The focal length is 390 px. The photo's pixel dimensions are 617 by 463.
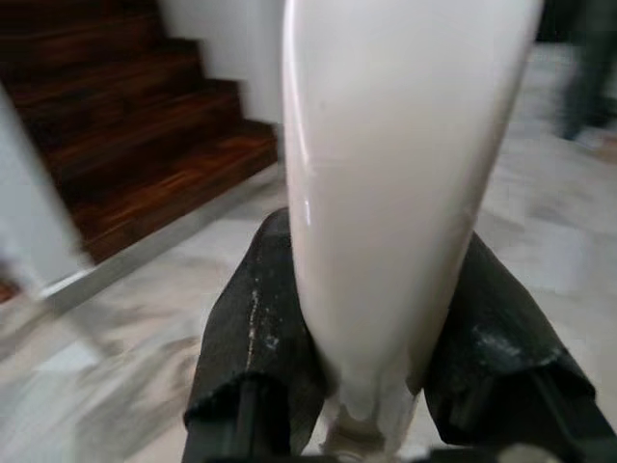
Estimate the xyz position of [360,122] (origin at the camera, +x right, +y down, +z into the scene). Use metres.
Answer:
(0.009, -0.019, 0.070)

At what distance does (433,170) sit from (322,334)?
1.36 inches

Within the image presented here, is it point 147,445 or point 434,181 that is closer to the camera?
point 434,181

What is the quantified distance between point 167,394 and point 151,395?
37 millimetres

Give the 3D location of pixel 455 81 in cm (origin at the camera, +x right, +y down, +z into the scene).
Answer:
(2.4, -2.4, 6.5)

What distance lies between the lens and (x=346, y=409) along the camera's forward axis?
0.224 feet

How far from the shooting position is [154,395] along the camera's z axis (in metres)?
0.914

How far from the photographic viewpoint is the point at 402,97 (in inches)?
2.64

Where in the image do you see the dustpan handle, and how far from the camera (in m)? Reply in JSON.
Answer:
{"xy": [395, 174], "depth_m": 0.071}

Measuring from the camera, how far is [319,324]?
2.50 inches

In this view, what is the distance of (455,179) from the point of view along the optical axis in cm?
7.0

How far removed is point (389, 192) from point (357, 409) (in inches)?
1.52

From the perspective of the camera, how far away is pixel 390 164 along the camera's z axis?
0.071m

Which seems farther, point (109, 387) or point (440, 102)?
point (109, 387)

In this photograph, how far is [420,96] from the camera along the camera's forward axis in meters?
0.067

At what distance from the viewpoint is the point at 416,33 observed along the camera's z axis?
6.4 centimetres
